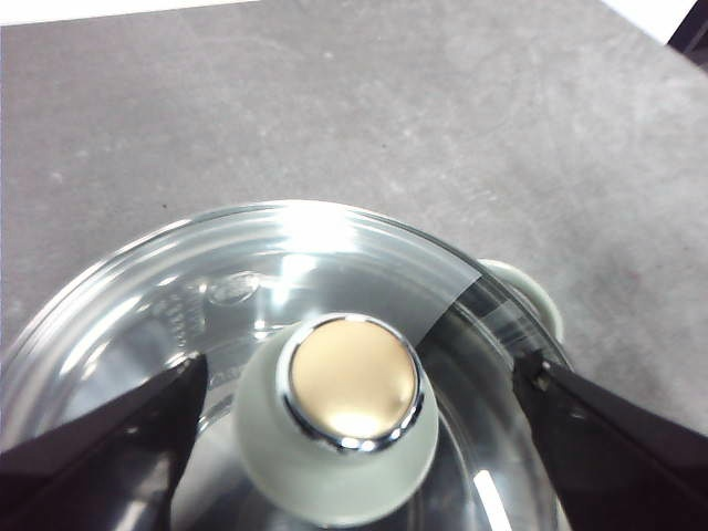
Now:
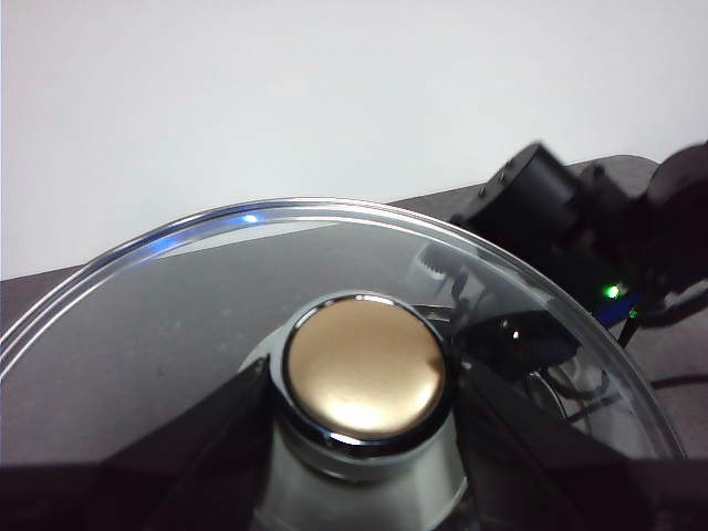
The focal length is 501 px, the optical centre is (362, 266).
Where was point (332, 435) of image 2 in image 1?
moved
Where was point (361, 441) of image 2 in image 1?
moved
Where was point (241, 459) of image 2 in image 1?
on the gripper
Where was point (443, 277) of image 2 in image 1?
out of view
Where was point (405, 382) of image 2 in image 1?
moved
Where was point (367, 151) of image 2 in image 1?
out of view
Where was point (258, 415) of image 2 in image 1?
on the gripper
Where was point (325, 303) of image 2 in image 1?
moved
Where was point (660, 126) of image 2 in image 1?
out of view
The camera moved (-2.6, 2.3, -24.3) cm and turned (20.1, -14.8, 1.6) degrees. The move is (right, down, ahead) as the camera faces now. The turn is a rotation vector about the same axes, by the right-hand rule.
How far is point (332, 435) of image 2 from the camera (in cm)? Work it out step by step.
Match in image 1: it moved, so can't triangulate
Depth ~ 10.3 cm
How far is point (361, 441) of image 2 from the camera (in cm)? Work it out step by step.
Match in image 1: it moved, so can't triangulate
Depth ~ 10.3 cm
